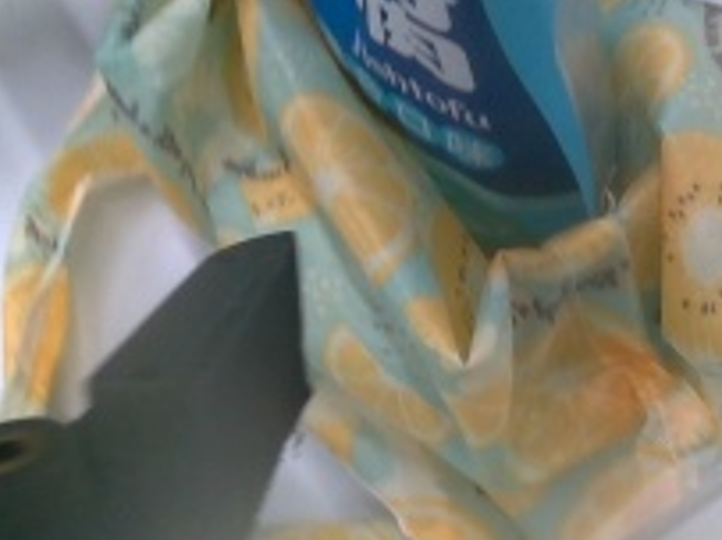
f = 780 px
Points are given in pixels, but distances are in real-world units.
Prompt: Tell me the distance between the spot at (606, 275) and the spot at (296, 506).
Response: ~0.132 meters.

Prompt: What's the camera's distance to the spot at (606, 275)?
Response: ~0.163 meters.

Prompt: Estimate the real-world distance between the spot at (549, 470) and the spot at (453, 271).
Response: ~0.050 meters.

